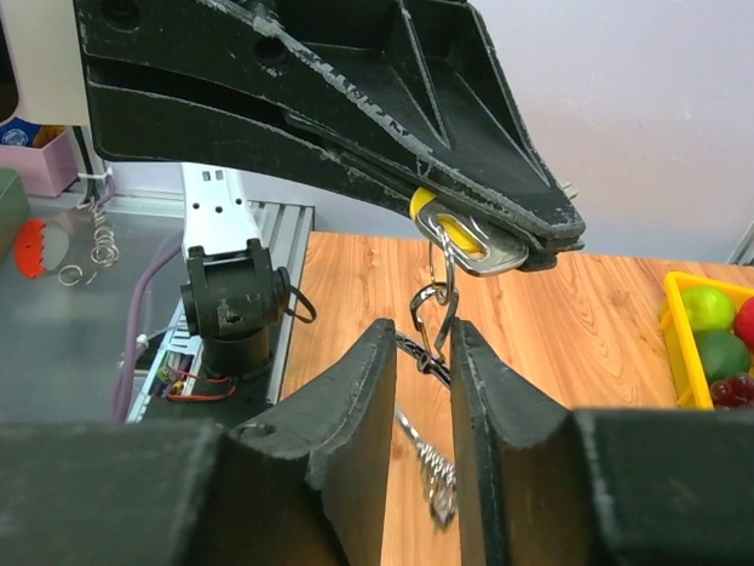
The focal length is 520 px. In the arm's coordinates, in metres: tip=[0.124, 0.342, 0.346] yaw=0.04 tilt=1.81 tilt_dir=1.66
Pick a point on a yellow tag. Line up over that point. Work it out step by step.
Yellow tag: at (424, 196)
Going straight down, the gripper lands at: (403, 335)
Gap right in the image ≈ -0.001 m
Gap up in the image ≈ 0.001 m
Image right, in the arm's axes = (cos(yaw), sin(yaw)) = (cos(0.04), sin(0.04)) = (0.999, 0.040)
Image up, in the arm's axes = (-sin(yaw), cos(yaw)) = (-0.040, 0.999)
Move = gap right × image right + gap up × image up = -0.001 × (0.999, 0.040) + 0.001 × (-0.040, 0.999) = (-0.001, 0.001) m
Goal = tip + move = (0.124, 0.342) + (-0.001, 0.001) = (0.123, 0.343) m
Length of the move = √((-0.001)² + 0.001²) = 0.001 m
Lined up before moving (within 0.02 m)? 0.001 < 0.02, so yes
